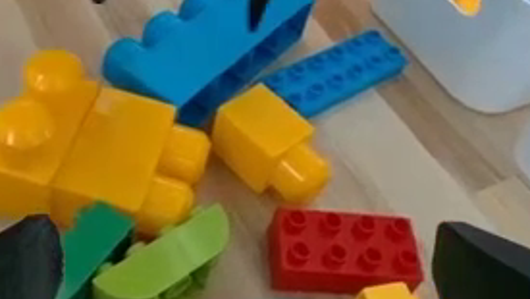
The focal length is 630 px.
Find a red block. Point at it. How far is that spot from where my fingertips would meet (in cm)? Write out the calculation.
Where the fingertips would meet: at (250, 246), depth: about 10.9 cm
Red block: at (340, 251), depth: about 27.6 cm
Forward = object depth - fingertip depth = 27.6 - 10.9 = 16.7 cm
Right of the fingertips: about 5.6 cm
Down from the fingertips: about 3.1 cm
Distance = sqrt(forward^2 + right^2 + down^2) = sqrt(16.7^2 + 5.6^2 + 3.1^2) = 17.9 cm
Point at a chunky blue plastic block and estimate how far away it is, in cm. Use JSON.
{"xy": [199, 56], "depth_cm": 32.5}
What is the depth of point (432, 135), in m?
0.36
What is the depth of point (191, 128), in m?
0.33
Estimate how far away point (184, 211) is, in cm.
27.3
